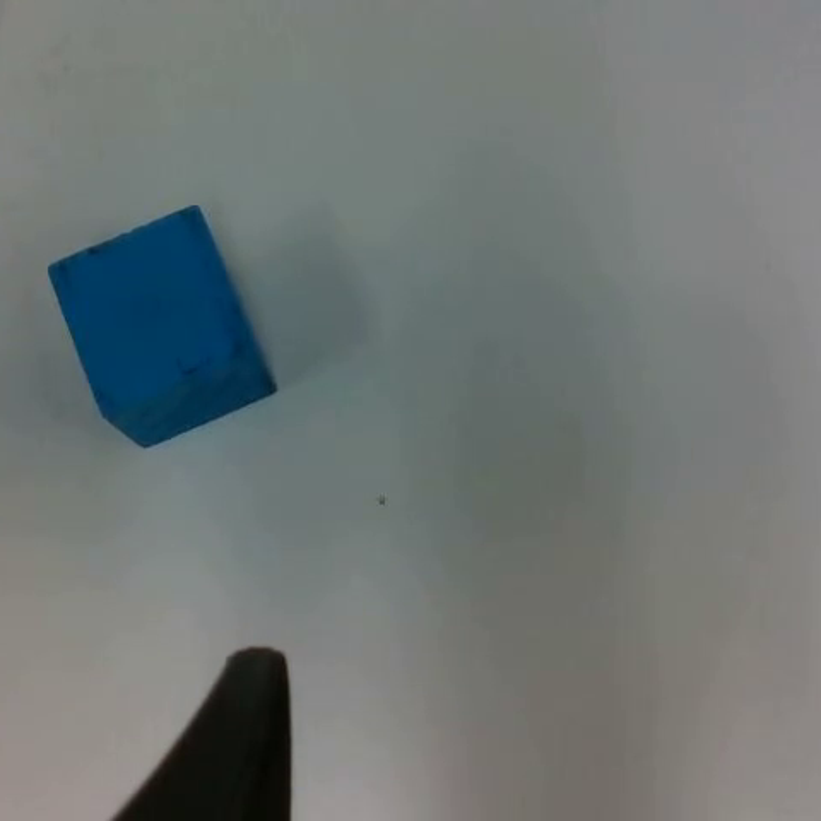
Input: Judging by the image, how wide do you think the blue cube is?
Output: roughly 0.049 m
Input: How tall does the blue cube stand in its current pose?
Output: It's 0.050 m tall.
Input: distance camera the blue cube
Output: About 0.300 m.
